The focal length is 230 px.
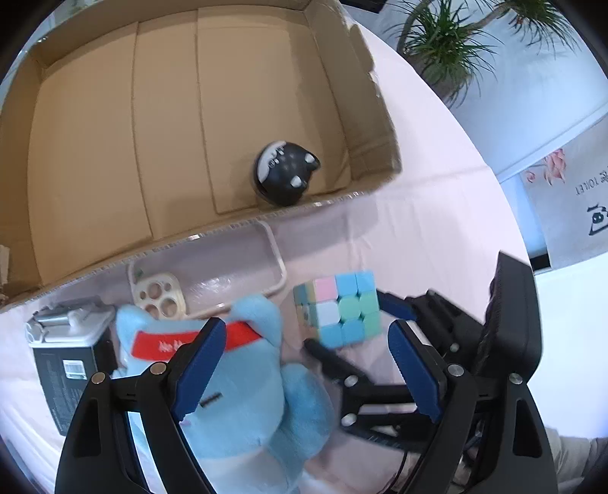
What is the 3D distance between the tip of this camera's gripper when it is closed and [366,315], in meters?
0.082

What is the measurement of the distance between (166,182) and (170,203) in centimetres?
2.2

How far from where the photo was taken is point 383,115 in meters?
0.188

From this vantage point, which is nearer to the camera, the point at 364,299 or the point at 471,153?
the point at 364,299

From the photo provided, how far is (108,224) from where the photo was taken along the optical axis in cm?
16.7

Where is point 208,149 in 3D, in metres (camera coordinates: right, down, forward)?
(-0.096, -0.108, 0.206)

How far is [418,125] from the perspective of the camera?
376 millimetres

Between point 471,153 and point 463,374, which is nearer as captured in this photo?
point 463,374

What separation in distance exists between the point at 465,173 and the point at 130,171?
576mm

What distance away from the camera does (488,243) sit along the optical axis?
1.178 ft

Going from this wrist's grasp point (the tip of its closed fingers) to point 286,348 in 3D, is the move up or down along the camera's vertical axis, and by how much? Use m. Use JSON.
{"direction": "down", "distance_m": 0.055}

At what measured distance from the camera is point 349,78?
7.89 inches

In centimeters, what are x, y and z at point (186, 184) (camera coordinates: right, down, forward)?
(-11.3, -6.9, 20.1)

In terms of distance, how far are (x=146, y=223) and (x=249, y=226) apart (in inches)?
4.15

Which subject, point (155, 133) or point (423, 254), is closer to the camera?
point (155, 133)

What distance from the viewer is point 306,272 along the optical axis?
0.236 metres

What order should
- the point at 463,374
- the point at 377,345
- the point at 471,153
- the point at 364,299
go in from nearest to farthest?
the point at 463,374 → the point at 364,299 → the point at 377,345 → the point at 471,153

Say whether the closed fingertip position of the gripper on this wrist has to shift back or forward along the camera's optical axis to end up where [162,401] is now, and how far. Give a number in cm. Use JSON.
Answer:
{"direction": "back", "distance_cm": 7.8}

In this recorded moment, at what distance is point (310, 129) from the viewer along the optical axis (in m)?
0.249

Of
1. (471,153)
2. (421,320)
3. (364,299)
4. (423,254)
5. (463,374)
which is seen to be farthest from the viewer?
(471,153)

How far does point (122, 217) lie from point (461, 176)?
1.826ft

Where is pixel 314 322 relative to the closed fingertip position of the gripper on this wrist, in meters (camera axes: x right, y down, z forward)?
(0.010, 0.018, 0.052)

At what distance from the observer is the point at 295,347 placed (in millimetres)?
215

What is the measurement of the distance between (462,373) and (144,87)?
343 millimetres

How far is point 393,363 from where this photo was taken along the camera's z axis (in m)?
0.240

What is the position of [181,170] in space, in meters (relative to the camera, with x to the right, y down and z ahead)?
(-0.120, -0.085, 0.197)

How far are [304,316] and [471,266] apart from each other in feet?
1.022
